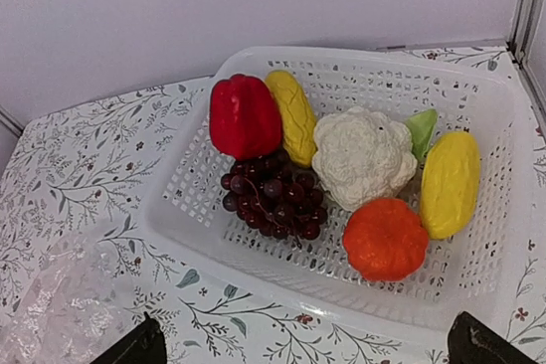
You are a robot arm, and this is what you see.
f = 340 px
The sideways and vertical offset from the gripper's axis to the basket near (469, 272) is 15.5 centimetres to the right and 12.0 centimetres down.
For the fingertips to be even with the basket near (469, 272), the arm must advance 14.6 centimetres.
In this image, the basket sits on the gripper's right.
